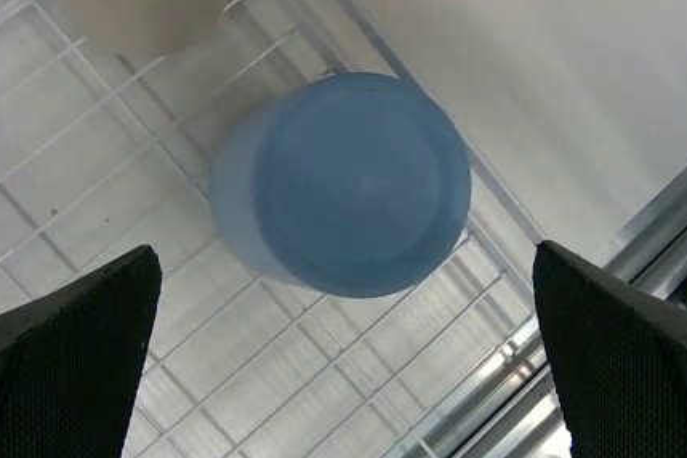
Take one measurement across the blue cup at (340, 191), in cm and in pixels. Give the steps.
Real size ~ 5.7 cm
Edge pixels: (340, 76), (340, 295)
Size in pixels = 295 - 76 = 219 px
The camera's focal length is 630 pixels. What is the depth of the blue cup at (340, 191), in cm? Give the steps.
Distance from the camera = focal length * real size / size in pixels = 630 * 5.7 / 219 = 16.4 cm
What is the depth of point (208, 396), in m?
0.32
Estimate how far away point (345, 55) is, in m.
0.34
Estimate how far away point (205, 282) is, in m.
0.32
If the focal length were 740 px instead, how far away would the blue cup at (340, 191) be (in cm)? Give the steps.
Distance from the camera = focal length * real size / size in pixels = 740 * 5.7 / 219 = 19.3 cm
